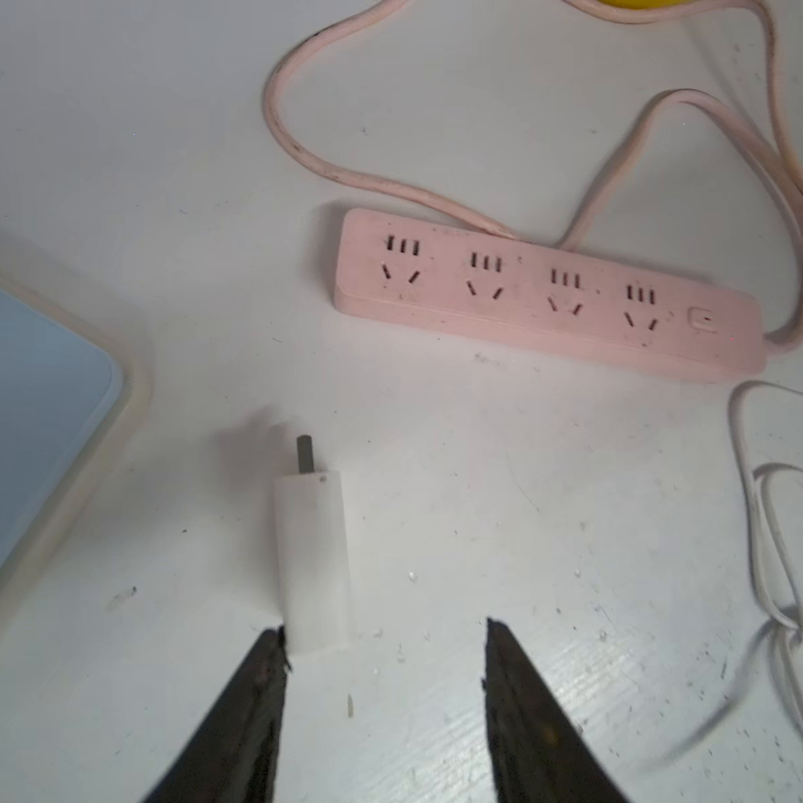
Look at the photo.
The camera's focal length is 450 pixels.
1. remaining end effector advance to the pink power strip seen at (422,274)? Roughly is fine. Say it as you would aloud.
fifteen centimetres
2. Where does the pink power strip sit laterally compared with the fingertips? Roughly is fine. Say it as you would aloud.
right by two centimetres
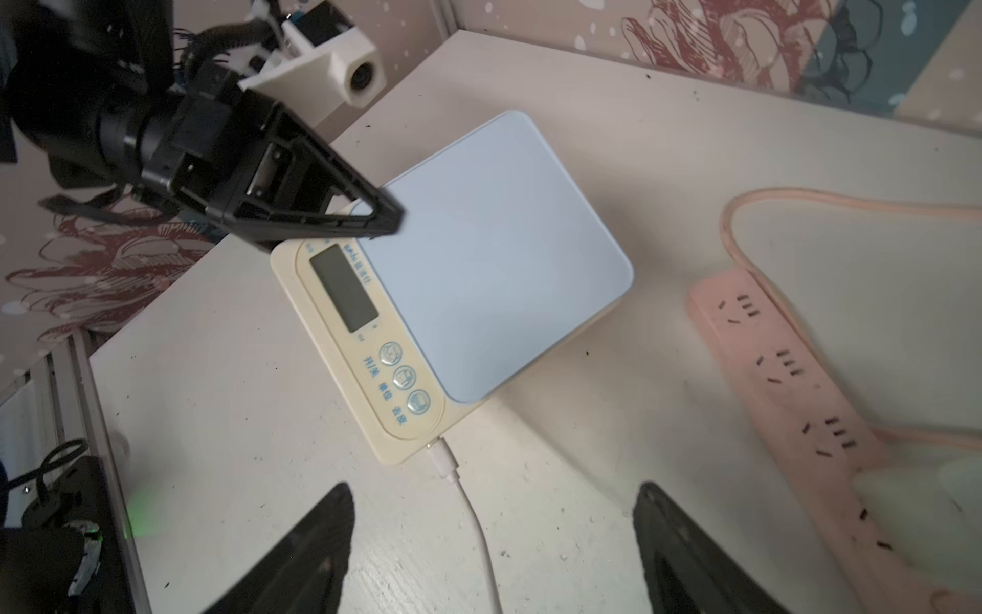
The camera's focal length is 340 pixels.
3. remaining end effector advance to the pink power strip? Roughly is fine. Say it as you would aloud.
eight centimetres
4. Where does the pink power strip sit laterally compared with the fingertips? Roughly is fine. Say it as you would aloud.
right by nineteen centimetres
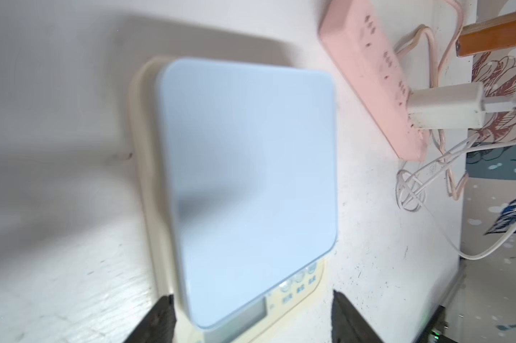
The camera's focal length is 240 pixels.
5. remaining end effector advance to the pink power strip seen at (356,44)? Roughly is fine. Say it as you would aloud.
sixteen centimetres
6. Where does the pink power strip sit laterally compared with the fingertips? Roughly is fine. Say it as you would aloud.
right by nine centimetres
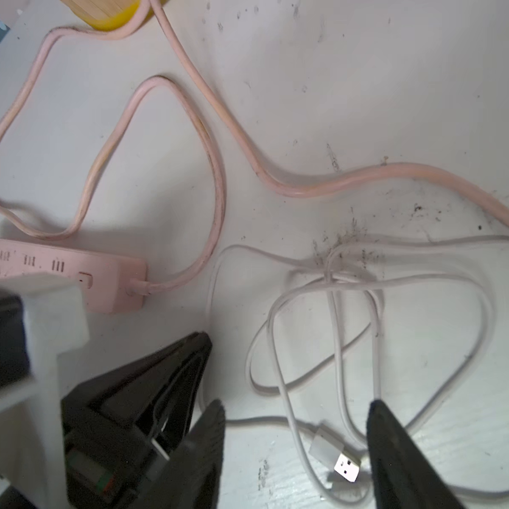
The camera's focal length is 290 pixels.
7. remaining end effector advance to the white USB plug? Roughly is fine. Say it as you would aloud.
five centimetres
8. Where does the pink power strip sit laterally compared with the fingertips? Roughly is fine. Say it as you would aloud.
left by twenty-nine centimetres
